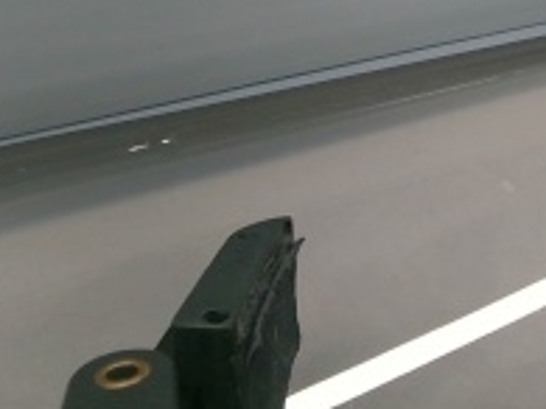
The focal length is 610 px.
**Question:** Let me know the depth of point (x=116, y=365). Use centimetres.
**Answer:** ~6.7 centimetres.

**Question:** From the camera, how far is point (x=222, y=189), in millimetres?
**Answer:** ~147 millimetres.

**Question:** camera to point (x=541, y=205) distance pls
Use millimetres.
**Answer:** ~149 millimetres.

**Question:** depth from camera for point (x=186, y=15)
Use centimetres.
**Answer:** ~13.8 centimetres.

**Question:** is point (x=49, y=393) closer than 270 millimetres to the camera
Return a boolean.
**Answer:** True

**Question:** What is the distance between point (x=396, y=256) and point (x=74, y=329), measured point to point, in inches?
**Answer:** ~2.7 inches.

